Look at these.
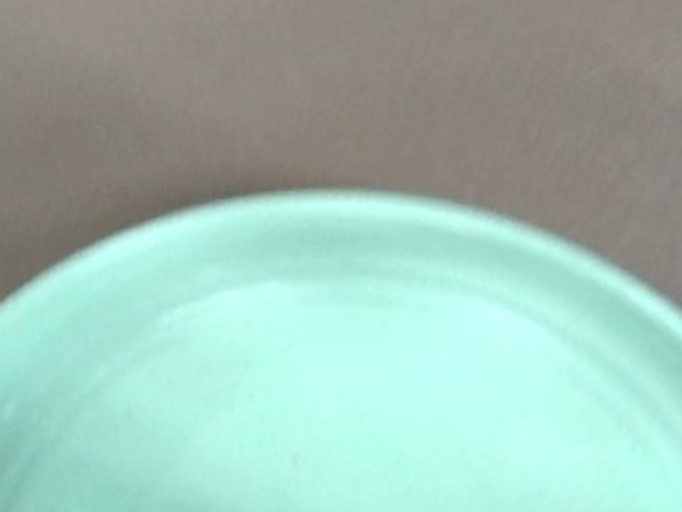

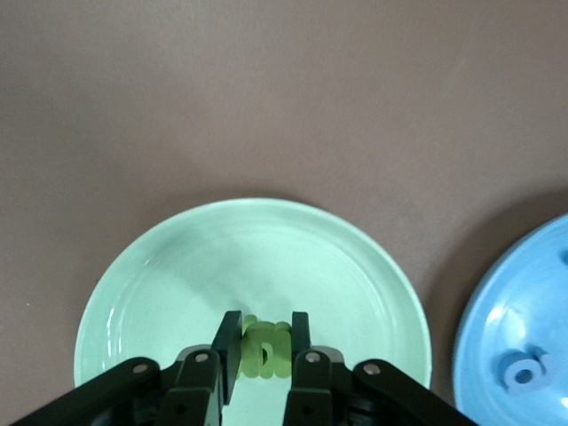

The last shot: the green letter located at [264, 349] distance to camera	154 millimeters
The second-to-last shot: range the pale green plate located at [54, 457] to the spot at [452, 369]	83 millimeters
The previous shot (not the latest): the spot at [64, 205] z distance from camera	210 millimeters
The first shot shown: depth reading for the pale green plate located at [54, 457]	208 millimeters
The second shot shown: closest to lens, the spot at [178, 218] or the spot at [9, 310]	the spot at [178, 218]
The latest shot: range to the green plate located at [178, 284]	204 millimeters
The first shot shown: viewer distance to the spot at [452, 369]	201 millimeters
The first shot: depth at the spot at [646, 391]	192 millimeters
